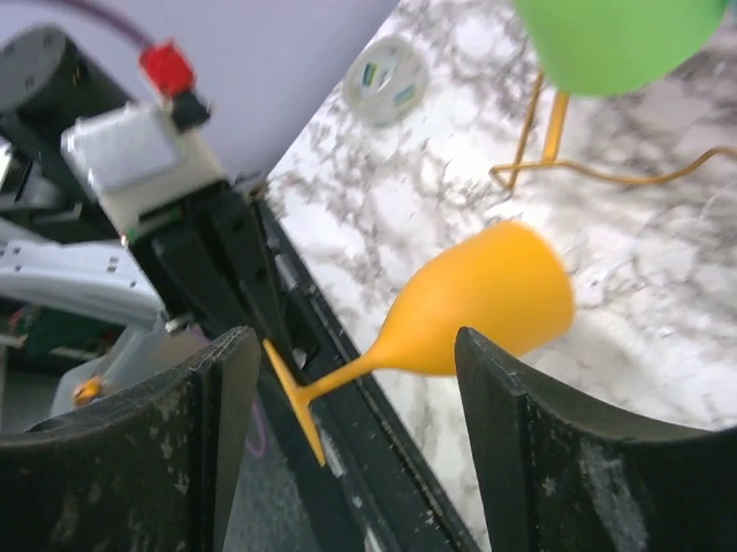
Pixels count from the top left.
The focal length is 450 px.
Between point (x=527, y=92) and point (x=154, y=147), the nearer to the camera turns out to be point (x=154, y=147).
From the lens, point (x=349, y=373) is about 25.6 centimetres away.
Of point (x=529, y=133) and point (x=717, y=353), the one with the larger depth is point (x=529, y=133).
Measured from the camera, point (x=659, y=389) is 31.1 centimetres away.
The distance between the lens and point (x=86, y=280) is 46.4 centimetres.
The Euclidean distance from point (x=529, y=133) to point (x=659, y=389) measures 26.3 centimetres.
